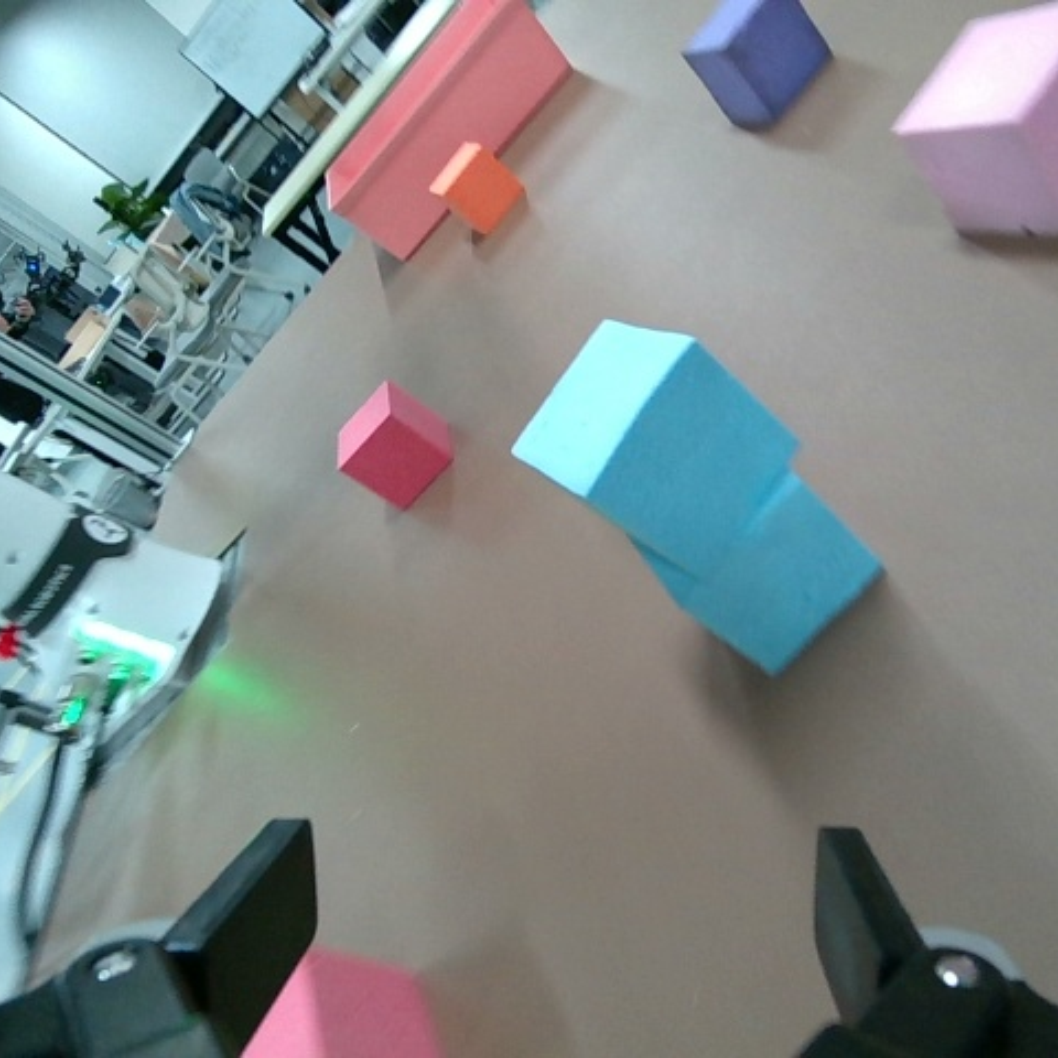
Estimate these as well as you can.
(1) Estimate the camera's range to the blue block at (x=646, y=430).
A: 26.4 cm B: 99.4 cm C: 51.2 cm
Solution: A
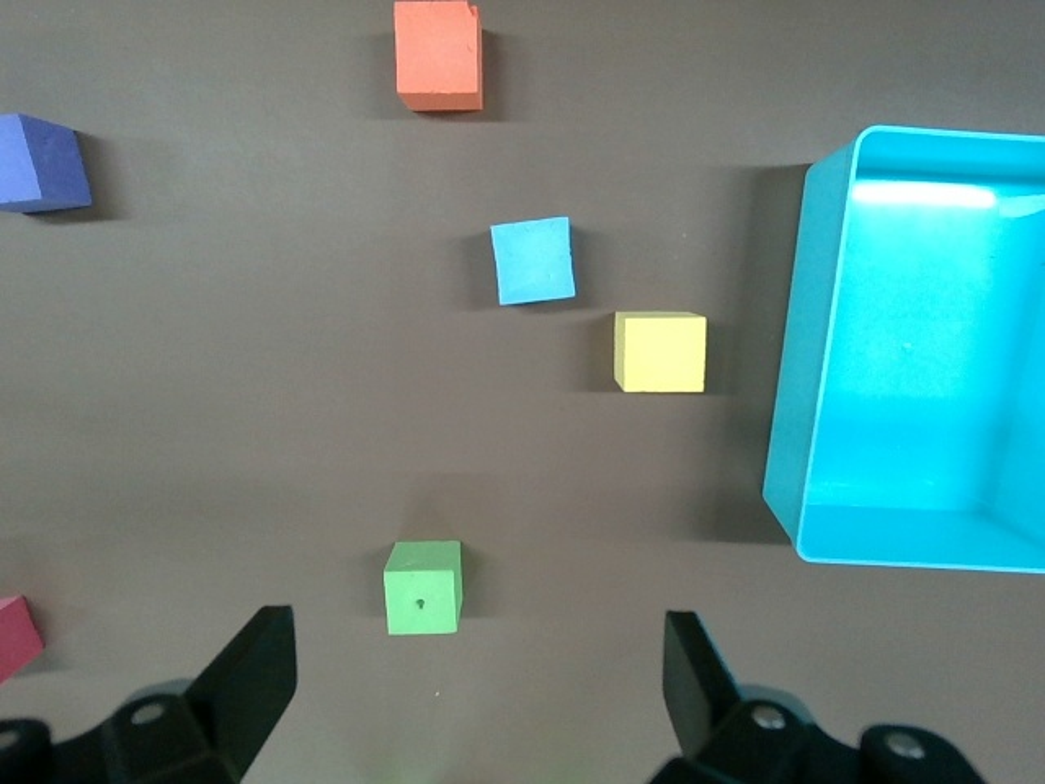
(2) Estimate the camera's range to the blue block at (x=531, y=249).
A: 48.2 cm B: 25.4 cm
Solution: A
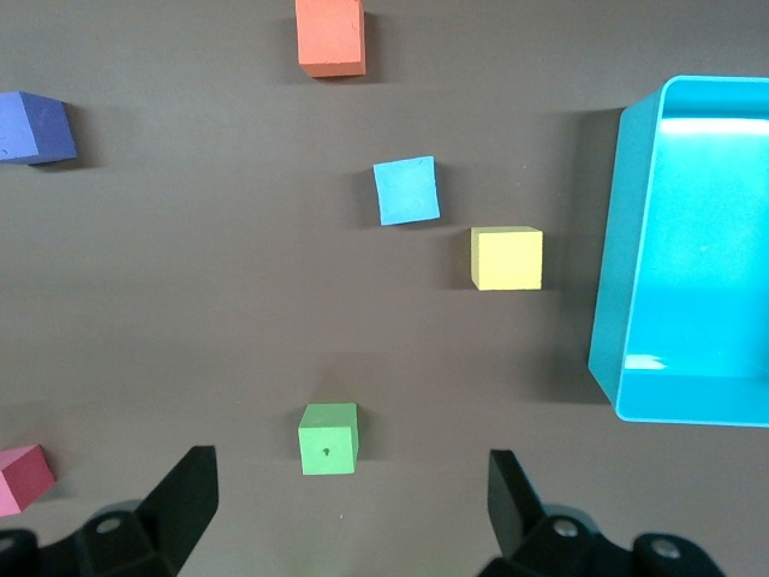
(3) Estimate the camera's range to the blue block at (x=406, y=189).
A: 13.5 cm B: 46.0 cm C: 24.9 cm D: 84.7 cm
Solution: B
